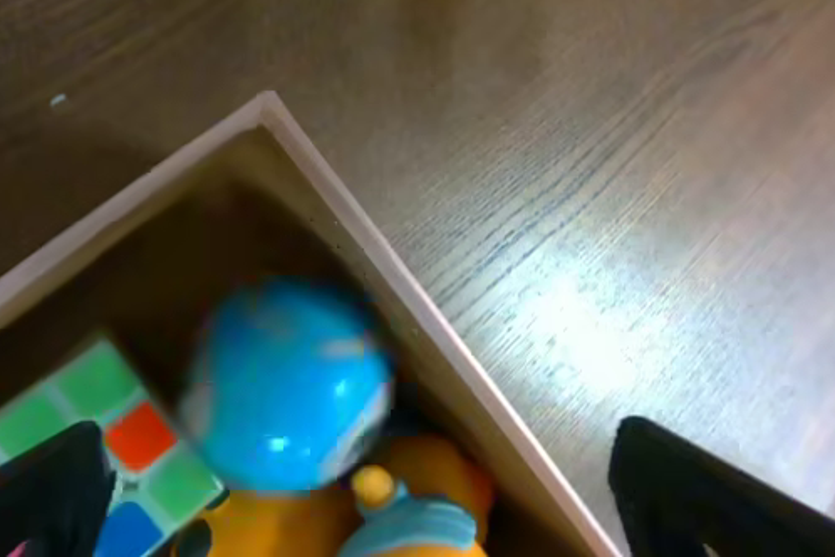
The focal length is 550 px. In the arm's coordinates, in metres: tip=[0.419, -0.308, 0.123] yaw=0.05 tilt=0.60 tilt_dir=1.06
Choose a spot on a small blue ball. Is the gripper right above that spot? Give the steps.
Small blue ball: at (284, 408)
Spot straight below the gripper: (282, 379)
Gap right in the image ≈ 0.001 m
Gap up in the image ≈ -0.009 m
Image right, in the arm's axes = (cos(yaw), sin(yaw)) = (cos(0.05), sin(0.05)) = (0.999, 0.050)
Image up, in the arm's axes = (-sin(yaw), cos(yaw)) = (-0.050, 0.999)
Move = gap right * image right + gap up * image up = 0.001 * (0.999, 0.050) + (-0.009) * (-0.050, 0.999) = (0.001, -0.009) m
Target = tip + move = (0.419, -0.308) + (0.001, -0.009) = (0.420, -0.317) m
Distance to move = sqrt(0.001^2 + (-0.009)^2) = 0.009 m
Lined up (within 0.02 m)? 0.009 < 0.02, so yes
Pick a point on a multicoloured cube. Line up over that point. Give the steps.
Multicoloured cube: at (93, 391)
Spot straight below the gripper: (282, 379)
Gap right in the image ≈ -0.051 m
Gap up in the image ≈ -0.002 m
Image right, in the arm's axes = (cos(yaw), sin(yaw)) = (cos(0.05), sin(0.05)) = (0.999, 0.050)
Image up, in the arm's axes = (-sin(yaw), cos(yaw)) = (-0.050, 0.999)
Move = gap right * image right + gap up * image up = -0.051 * (0.999, 0.050) + (-0.002) * (-0.050, 0.999) = (-0.051, -0.005) m
Target = tip + move = (0.419, -0.308) + (-0.051, -0.005) = (0.368, -0.313) m
Distance to move = sqrt((-0.051)^2 + (-0.005)^2) = 0.051 m
Lined up already (within 0.02 m)? 0.051 >= 0.02, so no
